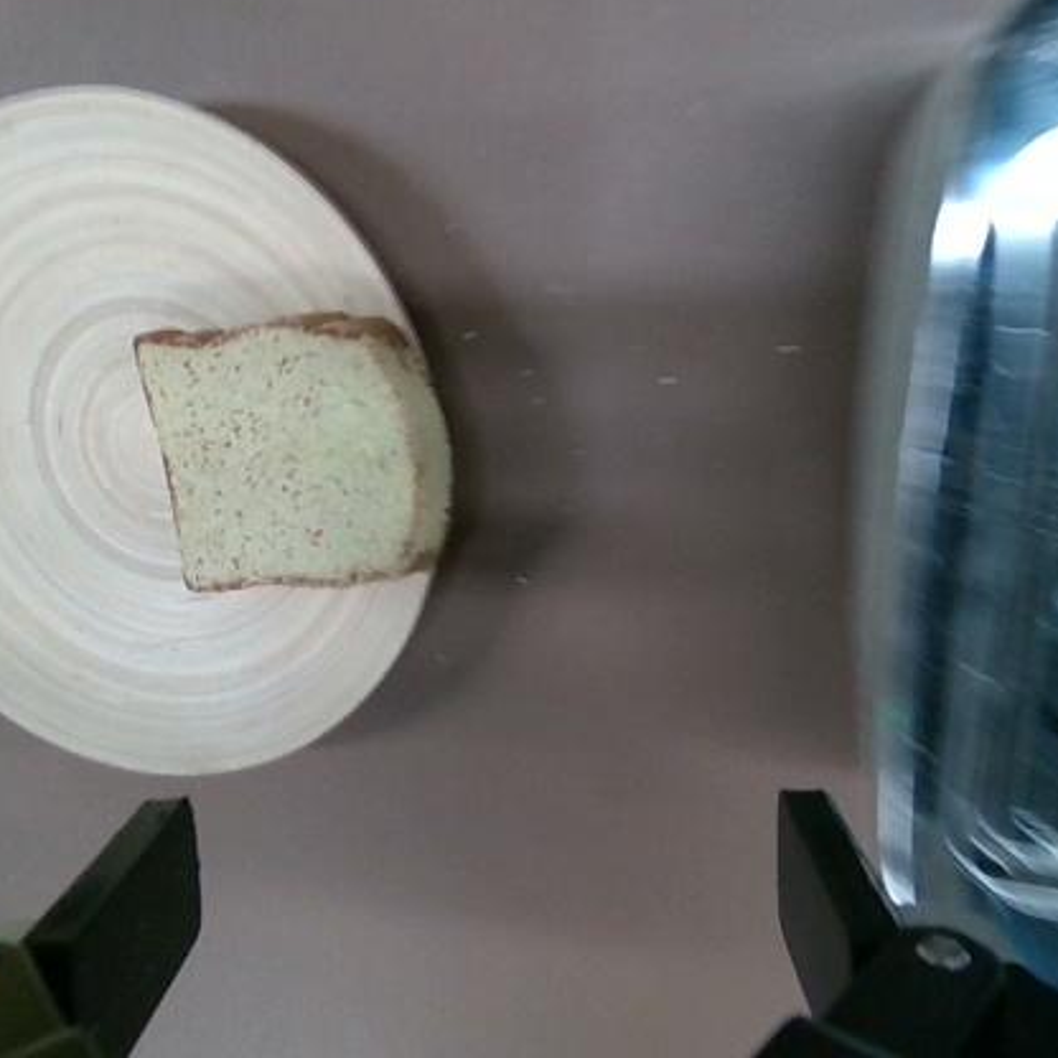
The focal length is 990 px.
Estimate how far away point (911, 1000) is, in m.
0.096
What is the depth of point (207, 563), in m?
0.433
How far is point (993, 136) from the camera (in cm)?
19.1
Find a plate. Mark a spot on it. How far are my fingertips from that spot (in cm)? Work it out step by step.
Where the fingertips would meet: pixel (488, 809), depth: about 16.4 cm
Plate: pixel (75, 219), depth: about 42.3 cm
Ahead = object depth - fingertip depth = 42.3 - 16.4 = 25.9 cm
Right of the fingertips: about -19.6 cm
Down from the fingertips: about -16.0 cm
Total distance = sqrt(ahead^2 + right^2 + down^2) = sqrt(25.9^2 + (-19.6)^2 + (-16.0)^2) = 36.2 cm
